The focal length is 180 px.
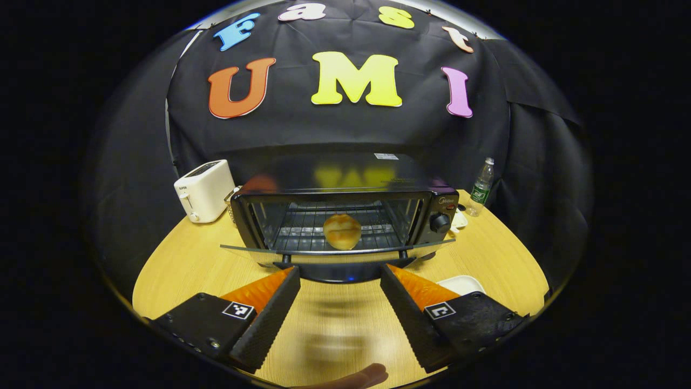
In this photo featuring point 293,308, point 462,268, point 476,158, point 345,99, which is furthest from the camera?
point 476,158

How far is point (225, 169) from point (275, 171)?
14.95 inches

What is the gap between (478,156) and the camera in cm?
63.9

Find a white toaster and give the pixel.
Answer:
[204, 183]

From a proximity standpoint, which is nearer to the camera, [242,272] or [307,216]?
[242,272]

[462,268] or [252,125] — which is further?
[252,125]

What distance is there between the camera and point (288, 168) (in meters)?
0.288

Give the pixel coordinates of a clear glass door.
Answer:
[334,254]

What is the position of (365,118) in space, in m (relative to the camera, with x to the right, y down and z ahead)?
(0.084, -0.334, 0.572)

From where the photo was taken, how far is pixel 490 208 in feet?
2.065

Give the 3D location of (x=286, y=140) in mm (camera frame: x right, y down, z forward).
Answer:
(-209, -243, 587)

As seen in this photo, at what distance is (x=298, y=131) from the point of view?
579 mm

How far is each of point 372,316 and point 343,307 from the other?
0.052 meters

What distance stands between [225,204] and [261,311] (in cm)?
55.3

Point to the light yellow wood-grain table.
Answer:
(178, 259)

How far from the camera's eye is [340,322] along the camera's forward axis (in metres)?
0.204

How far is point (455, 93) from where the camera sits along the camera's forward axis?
0.483 meters

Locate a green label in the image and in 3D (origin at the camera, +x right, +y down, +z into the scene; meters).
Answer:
(481, 186), at (0.417, -0.038, 0.395)

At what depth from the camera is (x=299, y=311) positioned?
0.220m

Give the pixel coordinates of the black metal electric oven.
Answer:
(346, 213)

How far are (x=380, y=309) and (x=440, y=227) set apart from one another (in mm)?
180

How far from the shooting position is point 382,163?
30.9 centimetres
